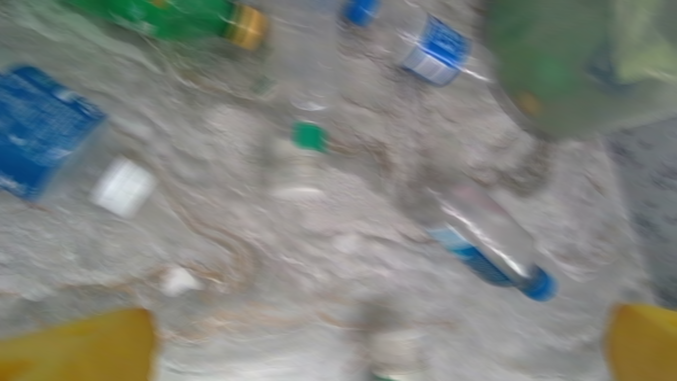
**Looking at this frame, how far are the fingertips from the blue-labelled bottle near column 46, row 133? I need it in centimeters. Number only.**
21.8

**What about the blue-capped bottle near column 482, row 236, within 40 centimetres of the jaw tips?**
Yes

